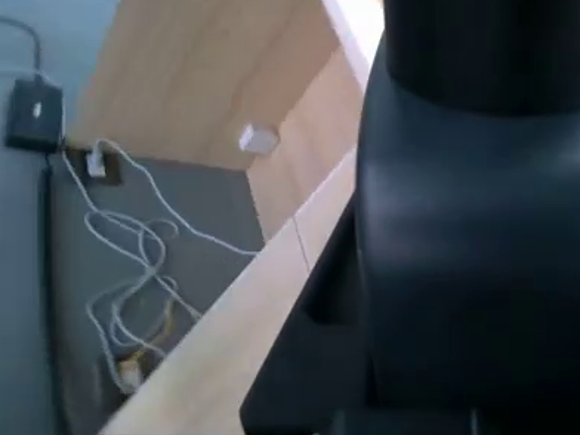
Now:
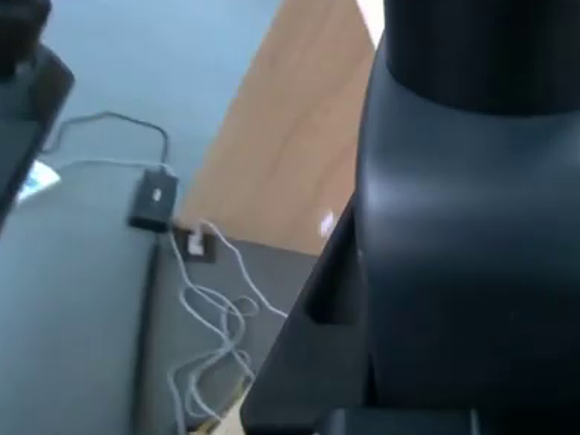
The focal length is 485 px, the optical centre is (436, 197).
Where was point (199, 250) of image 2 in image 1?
[100, 172]
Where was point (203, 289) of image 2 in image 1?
[112, 214]
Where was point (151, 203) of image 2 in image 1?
[32, 120]
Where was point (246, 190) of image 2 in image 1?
[148, 103]
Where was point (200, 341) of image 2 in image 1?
[116, 269]
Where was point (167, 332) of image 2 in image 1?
[78, 263]
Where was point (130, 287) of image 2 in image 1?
[23, 217]
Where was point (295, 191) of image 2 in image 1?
[206, 104]
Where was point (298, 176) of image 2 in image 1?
[208, 87]
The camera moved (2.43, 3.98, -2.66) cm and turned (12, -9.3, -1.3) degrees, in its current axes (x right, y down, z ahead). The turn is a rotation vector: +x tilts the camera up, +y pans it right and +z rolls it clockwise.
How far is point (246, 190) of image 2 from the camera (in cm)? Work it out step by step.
Match in image 1: (148, 103)
Lens distortion: small
Corrected for the turn = (148, 103) rotated by (-12, 9.3, 1.3) degrees = (251, 204)
Disparity in y = 204 − 190 = 14 px
Pixels from centre = 204 − 197 = 7 px
Depth = (focal length × move down − pixels from centre × move ahead) ÷ disparity = (485 × 3.98 − 7 × (-2.66)) ÷ 14 = (1930.3 − (-18.62)) ÷ 14 = 1948.92 ÷ 14 = 139.2 cm
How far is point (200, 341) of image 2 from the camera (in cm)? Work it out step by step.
Match in image 1: (116, 269)
Lens distortion: small
Corrected for the turn = (116, 269) rotated by (-12, 9.3, 1.3) degrees = (204, 360)
Disparity in y = 360 − 341 = 19 px
Pixels from centre = 360 − 197 = 163 px
Depth = (focal length × move down − pixels from centre × move ahead) ÷ disparity = (485 × 3.98 − 163 × (-2.66)) ÷ 19 = (1930.3 − (-433.58)) ÷ 19 = 2363.88 ÷ 19 = 124.4 cm
